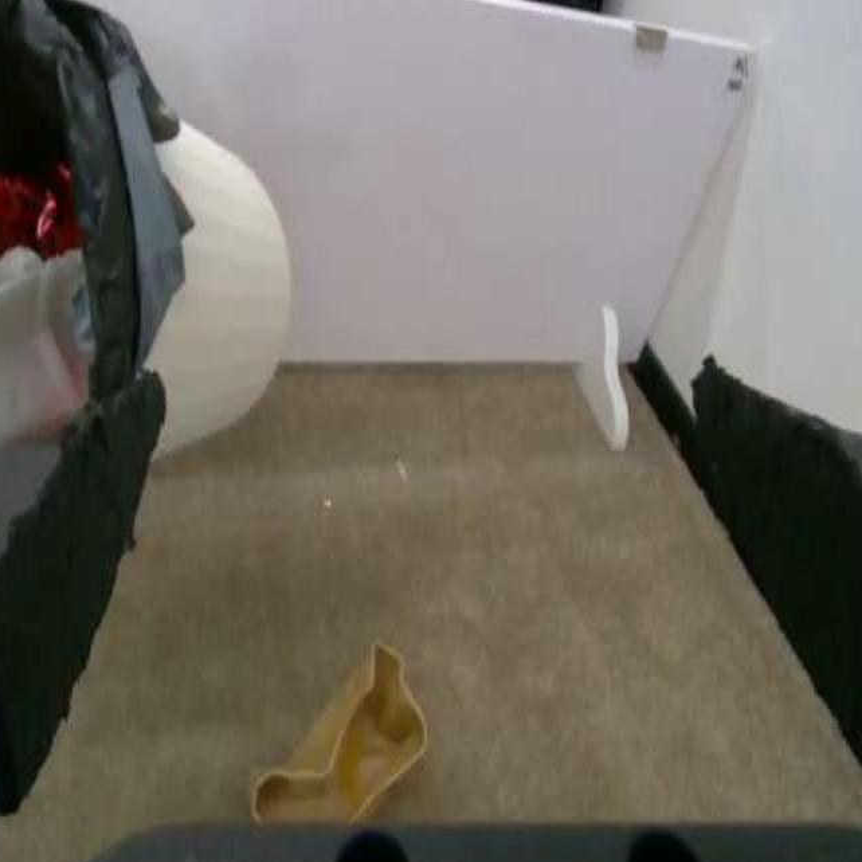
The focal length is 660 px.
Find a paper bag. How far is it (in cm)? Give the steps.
Pixel: (345, 745)
Endpoints: (313, 724), (389, 790)
Size in pixels = √((389 - 313)² + (790 - 724)²) = 101 px
Actual size ≈ 9.3 cm
Distance = focal length · actual size / size in pixels = 660 · 9.3 / 101 = 60.8 cm
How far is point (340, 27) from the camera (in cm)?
71.3
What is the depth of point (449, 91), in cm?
77.7
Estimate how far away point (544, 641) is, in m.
0.751
